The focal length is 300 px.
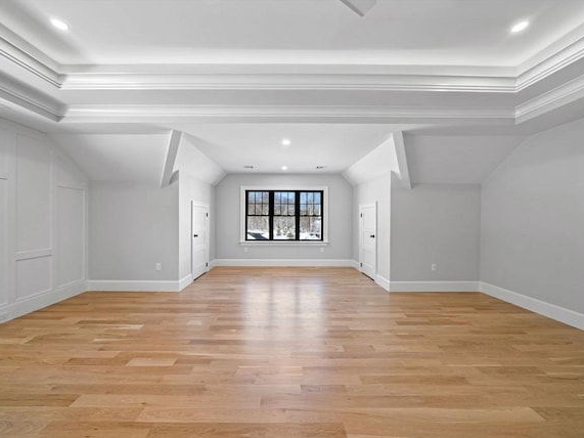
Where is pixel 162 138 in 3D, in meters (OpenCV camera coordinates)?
(-1.88, -1.16, 4.26)

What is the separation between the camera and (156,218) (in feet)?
17.2

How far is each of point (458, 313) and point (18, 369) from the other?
4.90m

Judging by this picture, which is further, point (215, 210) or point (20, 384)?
point (215, 210)

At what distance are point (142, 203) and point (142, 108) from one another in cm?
213

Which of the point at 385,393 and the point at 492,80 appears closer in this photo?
the point at 385,393

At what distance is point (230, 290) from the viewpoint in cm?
530

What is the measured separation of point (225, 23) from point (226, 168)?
464 cm

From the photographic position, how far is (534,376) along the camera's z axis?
2.52 meters

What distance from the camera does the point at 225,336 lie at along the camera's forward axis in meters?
3.25

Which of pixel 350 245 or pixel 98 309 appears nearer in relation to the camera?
pixel 98 309

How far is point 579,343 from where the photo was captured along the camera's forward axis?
318 centimetres

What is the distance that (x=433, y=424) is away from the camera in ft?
6.32

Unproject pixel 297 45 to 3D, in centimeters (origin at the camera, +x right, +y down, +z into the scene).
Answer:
(4, -163, 281)

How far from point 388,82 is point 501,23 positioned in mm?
981

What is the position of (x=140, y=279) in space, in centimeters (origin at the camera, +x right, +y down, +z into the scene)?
(-270, 108, 524)

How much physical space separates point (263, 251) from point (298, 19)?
236 inches

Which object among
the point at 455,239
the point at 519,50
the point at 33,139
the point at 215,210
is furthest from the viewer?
the point at 215,210

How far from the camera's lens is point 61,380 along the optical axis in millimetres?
2344

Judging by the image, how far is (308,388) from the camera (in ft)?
7.49

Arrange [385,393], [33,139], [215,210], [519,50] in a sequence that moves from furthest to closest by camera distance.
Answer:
[215,210] > [33,139] > [519,50] > [385,393]

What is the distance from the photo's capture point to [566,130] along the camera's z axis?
12.6 ft

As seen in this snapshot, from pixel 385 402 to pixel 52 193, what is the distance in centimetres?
503
